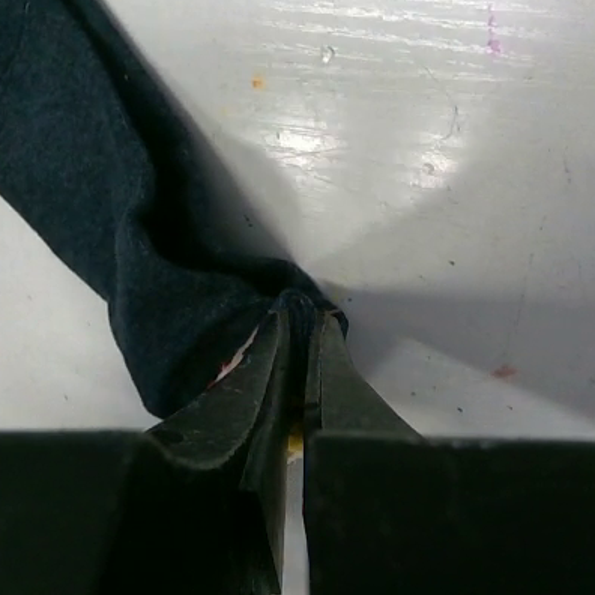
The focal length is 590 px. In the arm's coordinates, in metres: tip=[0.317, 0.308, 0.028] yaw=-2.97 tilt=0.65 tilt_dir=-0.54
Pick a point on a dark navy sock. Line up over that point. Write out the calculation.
Dark navy sock: pixel (54, 110)
Spot straight below the gripper: (335, 303)
Offset right in the picture ~ -0.092 m
Offset up in the picture ~ 0.044 m
Picture right, in the arm's axes = (cos(yaw), sin(yaw)) = (cos(-2.97), sin(-2.97)) = (-0.985, -0.171)
Picture up, in the arm's axes = (-sin(yaw), cos(yaw)) = (0.171, -0.985)
Move = offset right * picture right + offset up * picture up = -0.092 * (-0.985, -0.171) + 0.044 * (0.171, -0.985) = (0.098, -0.028) m
Target = tip + move = (0.317, 0.308) + (0.098, -0.028) = (0.415, 0.280) m
Distance to move = sqrt(0.098**2 + (-0.028)**2) = 0.102 m
Lined up before the move (within 0.02 m)? 0.102 >= 0.02, so no
